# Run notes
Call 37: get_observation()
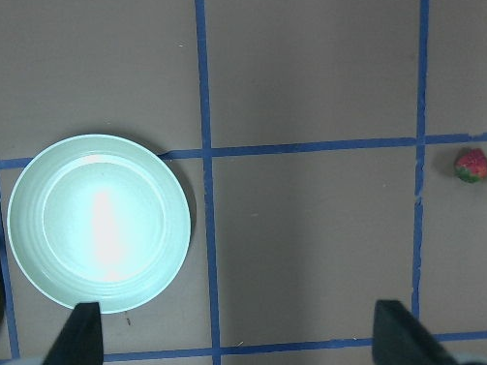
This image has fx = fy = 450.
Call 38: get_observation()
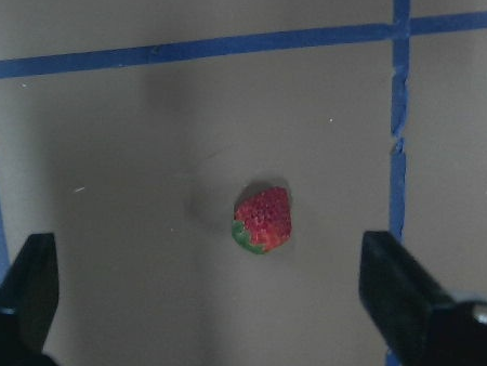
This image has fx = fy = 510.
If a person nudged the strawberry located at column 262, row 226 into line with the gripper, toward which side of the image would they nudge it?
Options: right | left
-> left
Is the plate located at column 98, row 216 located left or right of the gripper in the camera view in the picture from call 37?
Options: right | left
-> left
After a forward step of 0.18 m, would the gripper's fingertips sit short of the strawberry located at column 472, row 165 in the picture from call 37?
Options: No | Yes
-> Yes
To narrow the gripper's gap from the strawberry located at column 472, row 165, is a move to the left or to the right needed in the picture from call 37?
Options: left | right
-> right
